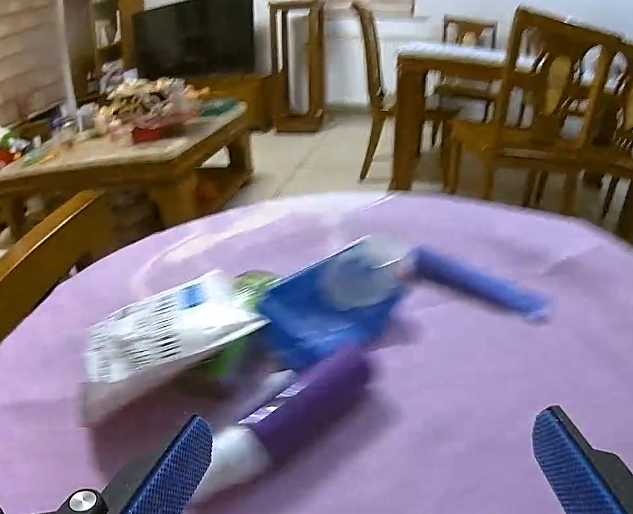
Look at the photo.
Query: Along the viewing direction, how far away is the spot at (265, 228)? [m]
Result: About 0.334 m
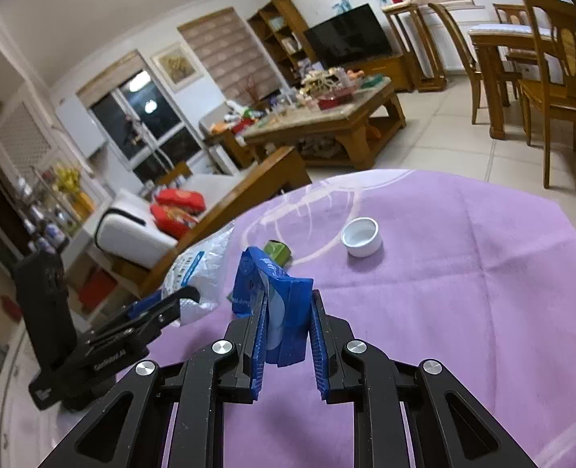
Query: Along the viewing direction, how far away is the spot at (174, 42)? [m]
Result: About 2.647 m
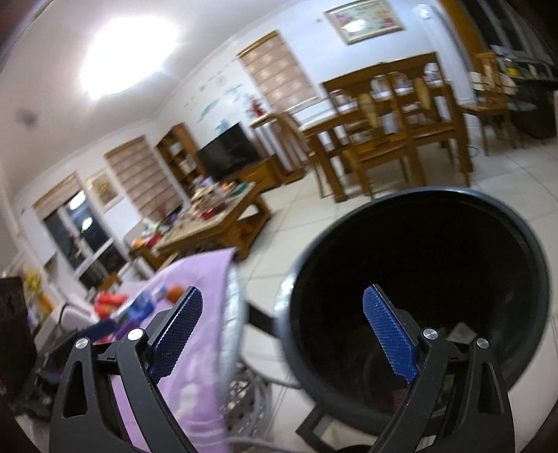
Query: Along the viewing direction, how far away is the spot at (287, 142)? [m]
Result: About 3.211 m
